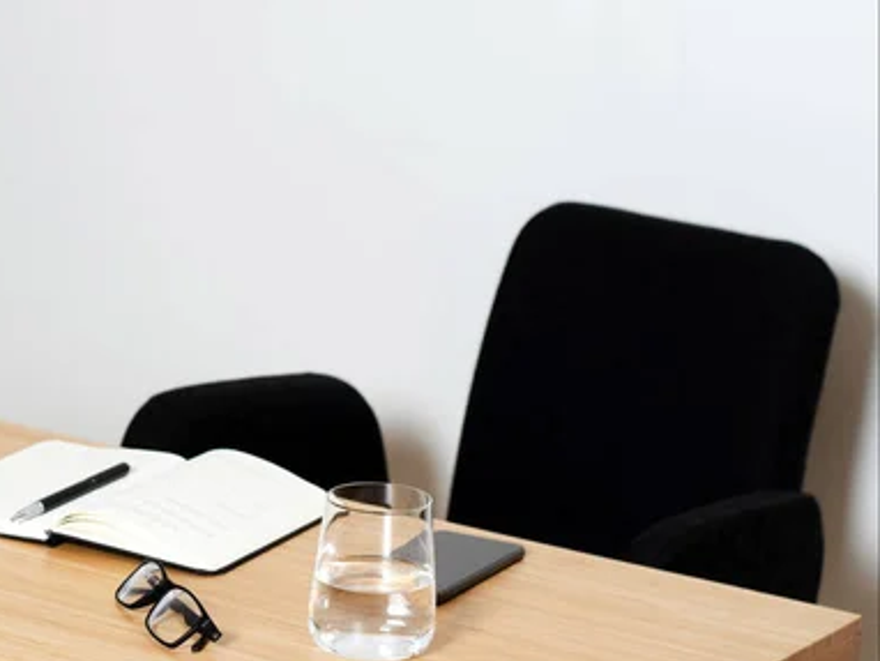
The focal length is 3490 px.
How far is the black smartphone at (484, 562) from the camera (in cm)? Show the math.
Opposite edges: (434, 552), (525, 552)
Actual size parallel to the image plane ~ 6.5 cm
Apparent size = 525 - 434 = 91 px
Depth = focal length * actual size / apparent size = 3490 * 6.5 / 91 = 249.3 cm
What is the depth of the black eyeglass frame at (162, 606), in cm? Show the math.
Opposite edges: (130, 572), (205, 647)
Actual size parallel to the image plane ~ 7.2 cm
Apparent size = sqrt((205 - 130)**2 + (647 - 572)**2) = 106 px
Depth = focal length * actual size / apparent size = 3490 * 7.2 / 106 = 237.1 cm
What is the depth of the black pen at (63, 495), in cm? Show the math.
Opposite edges: (12, 520), (129, 465)
Actual size parallel to the image plane ~ 9.6 cm
Apparent size = sqrt((129 - 12)**2 + (520 - 465)**2) = 129 px
Depth = focal length * actual size / apparent size = 3490 * 9.6 / 129 = 259.7 cm
